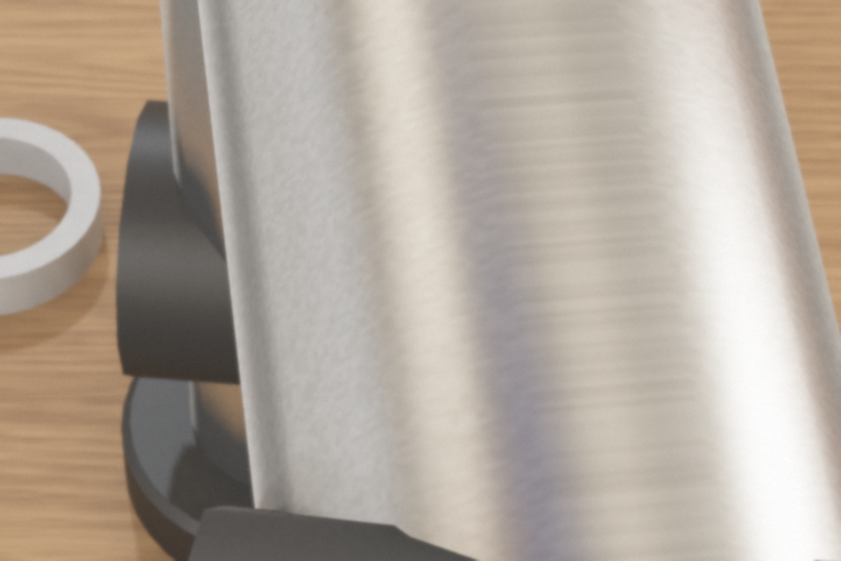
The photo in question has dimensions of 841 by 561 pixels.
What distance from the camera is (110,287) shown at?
1.111 m

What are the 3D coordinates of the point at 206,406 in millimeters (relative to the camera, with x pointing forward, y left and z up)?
(979, 85, -50)

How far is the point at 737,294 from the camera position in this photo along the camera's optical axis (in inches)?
12.24

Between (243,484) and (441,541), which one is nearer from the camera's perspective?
(441,541)

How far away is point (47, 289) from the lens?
43.30 inches

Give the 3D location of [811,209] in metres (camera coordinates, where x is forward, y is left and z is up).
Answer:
(1.158, -0.183, 0.033)

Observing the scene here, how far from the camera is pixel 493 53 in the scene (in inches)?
12.59

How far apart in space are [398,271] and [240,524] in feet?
0.127

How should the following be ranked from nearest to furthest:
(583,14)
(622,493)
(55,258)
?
(622,493), (583,14), (55,258)

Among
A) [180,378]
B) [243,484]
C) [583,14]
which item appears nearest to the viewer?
[583,14]

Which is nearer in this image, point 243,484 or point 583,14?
point 583,14

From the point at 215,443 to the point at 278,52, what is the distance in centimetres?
66.4

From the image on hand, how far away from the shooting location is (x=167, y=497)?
991mm

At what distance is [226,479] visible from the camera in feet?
3.272

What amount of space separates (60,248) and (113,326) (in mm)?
42

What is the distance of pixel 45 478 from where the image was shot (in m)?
1.039

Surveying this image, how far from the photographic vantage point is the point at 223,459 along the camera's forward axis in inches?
39.15

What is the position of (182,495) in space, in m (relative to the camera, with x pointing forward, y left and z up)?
(0.991, 0.096, -0.086)

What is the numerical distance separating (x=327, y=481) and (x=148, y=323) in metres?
0.605

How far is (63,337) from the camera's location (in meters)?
1.091

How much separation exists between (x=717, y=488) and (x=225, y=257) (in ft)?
2.004

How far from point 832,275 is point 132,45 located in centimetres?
36.1
